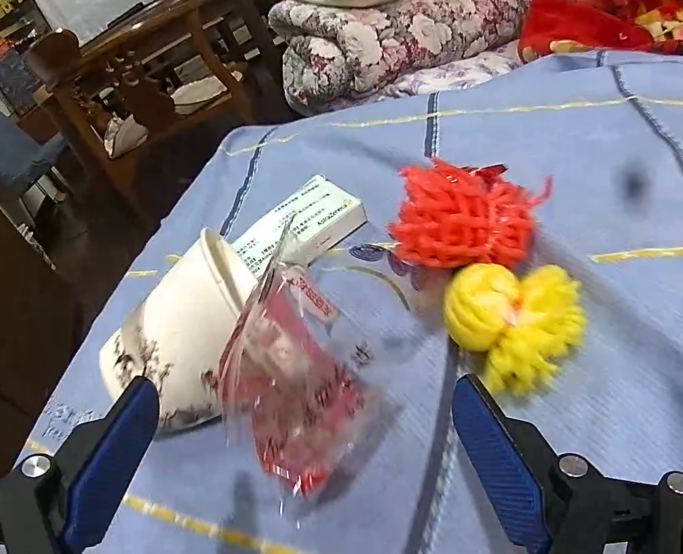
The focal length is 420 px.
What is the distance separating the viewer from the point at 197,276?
0.575 feet

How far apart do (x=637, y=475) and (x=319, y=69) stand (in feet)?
2.96

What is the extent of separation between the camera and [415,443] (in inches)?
5.74

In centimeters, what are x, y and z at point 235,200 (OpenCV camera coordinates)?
(-8.4, -6.0, 32.0)

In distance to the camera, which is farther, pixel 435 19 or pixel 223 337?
pixel 435 19

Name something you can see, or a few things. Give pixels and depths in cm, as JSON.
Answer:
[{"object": "white medicine box", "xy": [306, 225], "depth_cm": 23.1}]

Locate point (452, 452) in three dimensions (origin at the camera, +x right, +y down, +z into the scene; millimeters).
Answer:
(41, 63, 138)

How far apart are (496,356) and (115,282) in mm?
1462

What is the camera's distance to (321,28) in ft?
2.67

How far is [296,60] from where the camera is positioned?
3.386ft

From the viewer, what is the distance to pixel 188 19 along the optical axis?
764 millimetres

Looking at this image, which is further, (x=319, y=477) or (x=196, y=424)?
(x=196, y=424)

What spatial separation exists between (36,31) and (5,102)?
1.916 feet

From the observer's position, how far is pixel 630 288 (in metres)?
0.15

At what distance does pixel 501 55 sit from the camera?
0.81m

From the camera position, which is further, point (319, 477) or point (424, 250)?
point (424, 250)

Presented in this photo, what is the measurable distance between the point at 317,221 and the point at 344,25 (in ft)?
2.41

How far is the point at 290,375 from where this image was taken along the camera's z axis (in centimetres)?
13.4
